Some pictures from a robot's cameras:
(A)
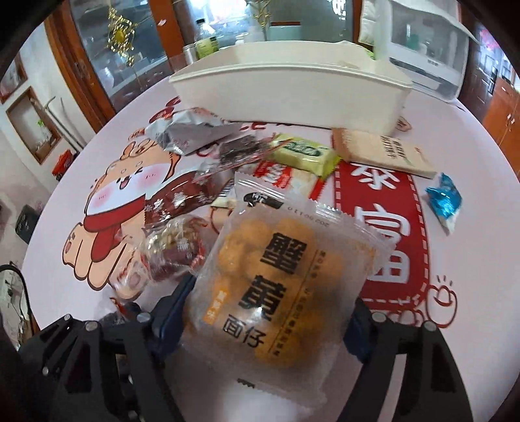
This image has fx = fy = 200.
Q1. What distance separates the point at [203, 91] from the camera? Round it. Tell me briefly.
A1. Roughly 21 centimeters.

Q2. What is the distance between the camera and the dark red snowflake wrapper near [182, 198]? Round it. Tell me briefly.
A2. Looks like 17 centimeters.

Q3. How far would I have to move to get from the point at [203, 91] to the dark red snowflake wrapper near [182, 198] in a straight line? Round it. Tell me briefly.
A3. Approximately 16 centimeters.

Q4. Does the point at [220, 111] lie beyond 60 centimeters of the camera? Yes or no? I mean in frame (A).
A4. No.

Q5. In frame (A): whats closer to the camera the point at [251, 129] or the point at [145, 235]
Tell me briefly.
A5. The point at [145, 235] sits closer.

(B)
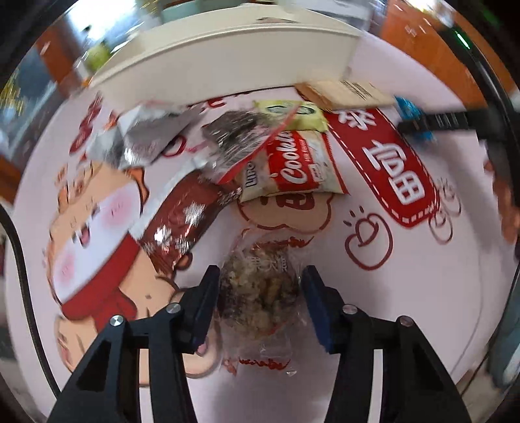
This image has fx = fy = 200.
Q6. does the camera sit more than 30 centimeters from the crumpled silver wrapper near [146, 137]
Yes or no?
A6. No.

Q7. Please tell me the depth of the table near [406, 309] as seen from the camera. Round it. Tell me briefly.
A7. Estimated at 11 centimeters.

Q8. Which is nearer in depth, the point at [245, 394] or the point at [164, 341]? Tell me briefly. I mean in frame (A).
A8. The point at [164, 341] is nearer the lens.

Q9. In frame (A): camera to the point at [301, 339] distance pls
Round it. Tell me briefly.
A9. The point at [301, 339] sits about 8 centimeters away.

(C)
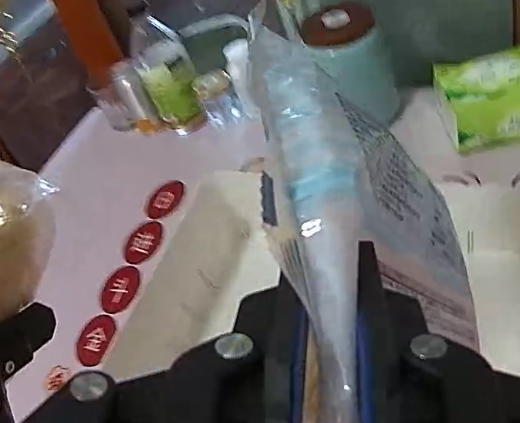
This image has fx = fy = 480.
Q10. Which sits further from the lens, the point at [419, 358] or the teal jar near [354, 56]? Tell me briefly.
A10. The more distant is the teal jar near [354, 56].

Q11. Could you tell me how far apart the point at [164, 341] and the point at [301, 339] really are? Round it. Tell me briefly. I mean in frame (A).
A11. About 6 centimeters, straight-line.

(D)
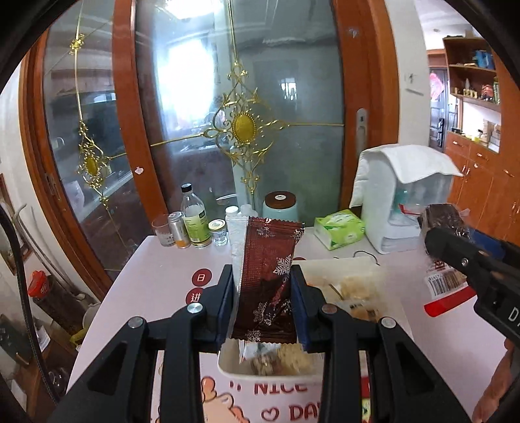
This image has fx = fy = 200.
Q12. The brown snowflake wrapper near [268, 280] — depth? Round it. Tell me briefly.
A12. Looks like 10 centimeters.

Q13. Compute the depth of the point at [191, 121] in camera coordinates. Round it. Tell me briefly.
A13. Maybe 51 centimeters.

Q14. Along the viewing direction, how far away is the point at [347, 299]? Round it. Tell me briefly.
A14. Approximately 34 centimeters.

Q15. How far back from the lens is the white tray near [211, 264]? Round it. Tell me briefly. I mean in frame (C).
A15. 47 centimeters, roughly.

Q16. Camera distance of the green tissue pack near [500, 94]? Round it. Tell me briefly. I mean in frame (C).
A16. Maybe 43 centimeters.

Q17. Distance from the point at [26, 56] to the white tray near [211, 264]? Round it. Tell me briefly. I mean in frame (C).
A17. The distance is about 71 centimeters.

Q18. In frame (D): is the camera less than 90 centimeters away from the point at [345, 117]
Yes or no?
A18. Yes.

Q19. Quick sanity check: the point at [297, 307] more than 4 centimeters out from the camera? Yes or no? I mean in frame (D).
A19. Yes.

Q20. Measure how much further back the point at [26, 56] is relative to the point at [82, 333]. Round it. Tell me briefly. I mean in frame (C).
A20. 38 centimeters more distance.

